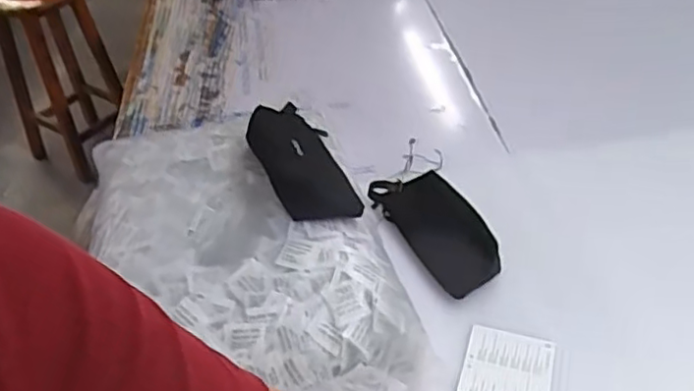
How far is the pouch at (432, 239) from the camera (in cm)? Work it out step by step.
Opposite edges: (375, 180), (472, 292)
Actual size: about 18.8 cm
Apparent size = sqrt((472 - 375)^2 + (292 - 180)^2) = 148 px
Focal length: about 660 px
Depth = focal length * actual size / apparent size = 660 * 18.8 / 148 = 83.8 cm
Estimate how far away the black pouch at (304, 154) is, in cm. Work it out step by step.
Opposite edges: (260, 105), (325, 220)
Actual size: about 15.8 cm
Apparent size = sqrt((325 - 260)^2 + (220 - 105)^2) = 132 px
Depth = focal length * actual size / apparent size = 660 * 15.8 / 132 = 79.0 cm
